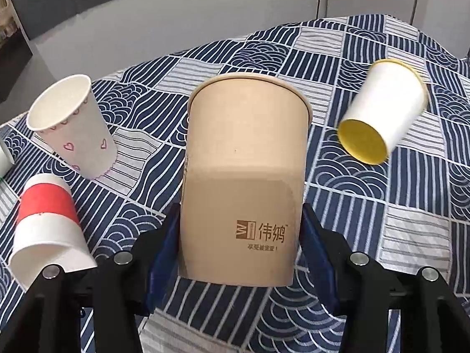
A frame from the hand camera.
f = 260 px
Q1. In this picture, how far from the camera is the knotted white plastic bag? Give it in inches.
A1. Not found

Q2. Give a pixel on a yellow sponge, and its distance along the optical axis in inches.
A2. Yellow sponge not found

Q3. What distance separates the brown paper cup from the camera? Give it in inches.
A3. About 3.9 inches

Q4. Find a heart-print cup. Give the pixel, then the depth in inches.
A4. column 72, row 124, 7.0 inches

Q5. The yellow-lined cup is how far from the camera? Give it in inches.
A5. About 7.4 inches

Q6. Point to the red-banded cup.
A6. column 47, row 232

